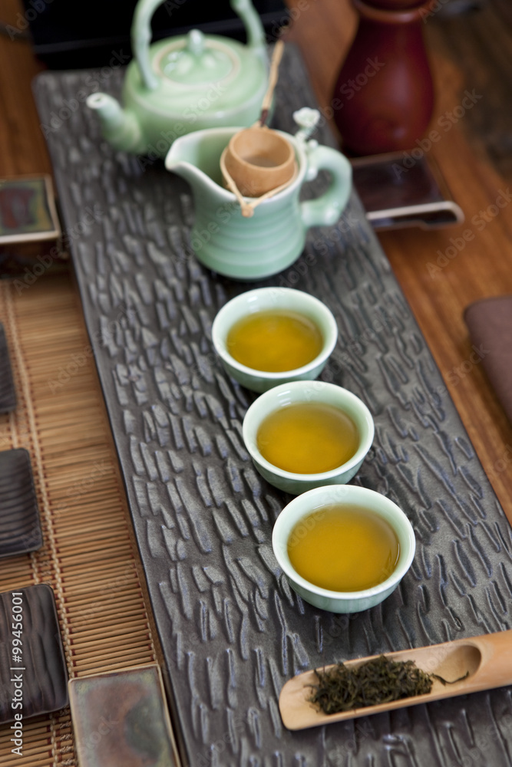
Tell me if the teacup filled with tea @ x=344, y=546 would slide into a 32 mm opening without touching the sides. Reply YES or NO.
NO
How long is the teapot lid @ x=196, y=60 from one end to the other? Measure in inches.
I make the teapot lid @ x=196, y=60 about 2 in.
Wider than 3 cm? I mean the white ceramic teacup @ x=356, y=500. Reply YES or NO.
YES
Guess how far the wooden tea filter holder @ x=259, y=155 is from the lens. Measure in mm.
737 mm, roughly.
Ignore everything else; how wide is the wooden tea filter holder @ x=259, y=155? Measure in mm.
My estimate is 44 mm.
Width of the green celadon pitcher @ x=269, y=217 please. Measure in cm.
Somewhere near 10 cm.
